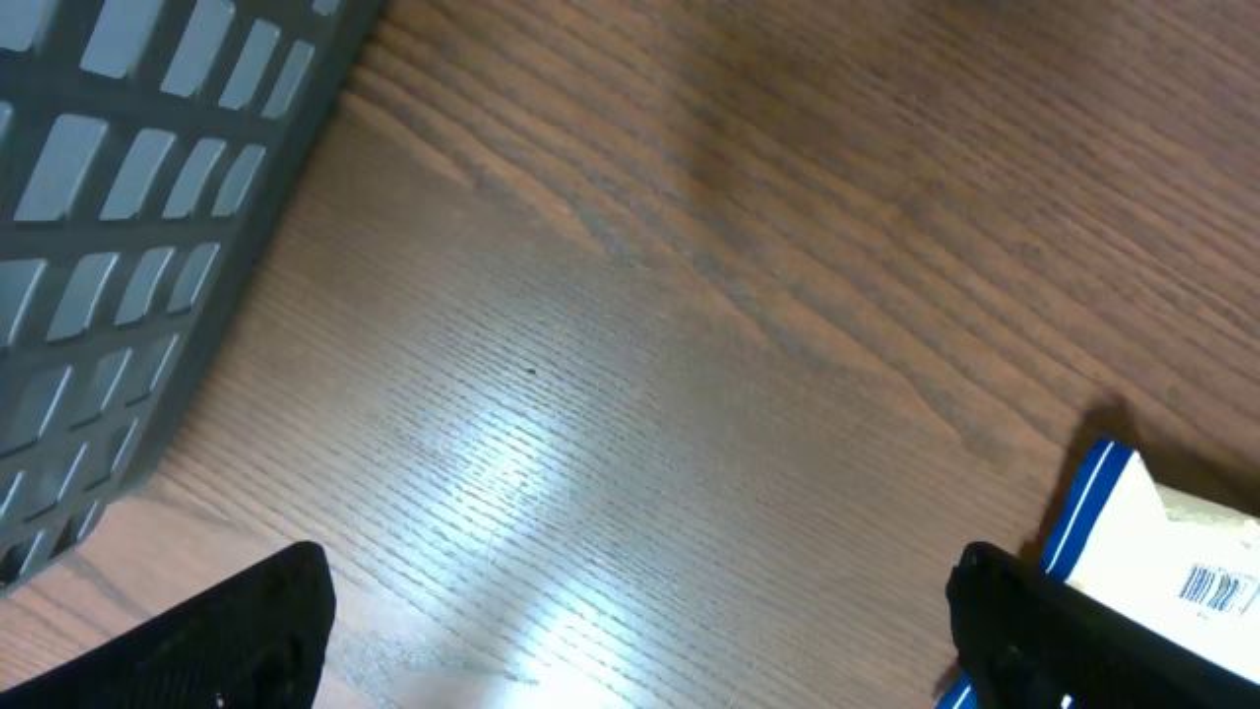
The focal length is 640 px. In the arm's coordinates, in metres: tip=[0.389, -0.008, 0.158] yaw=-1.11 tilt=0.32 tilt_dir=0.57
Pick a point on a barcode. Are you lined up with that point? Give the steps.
Barcode: pixel (1223, 589)
Spot straight below the gripper: (647, 382)
Gap right in the picture: about 0.235 m
Gap up in the picture: about -0.081 m
Picture right, in the arm's axes = (cos(yaw), sin(yaw)) = (cos(-1.11), sin(-1.11)) = (0.445, -0.896)
Picture up, in the arm's axes = (-sin(yaw), cos(yaw)) = (0.896, 0.445)
Move = gap right * picture right + gap up * picture up = 0.235 * (0.445, -0.896) + (-0.081) * (0.896, 0.445) = (0.032, -0.247) m
Target = tip + move = (0.389, -0.008) + (0.032, -0.247) = (0.421, -0.255) m
Distance to move = sqrt(0.032^2 + (-0.247)^2) = 0.249 m
Lined up (within 0.02 m)? 0.249 >= 0.02, so no
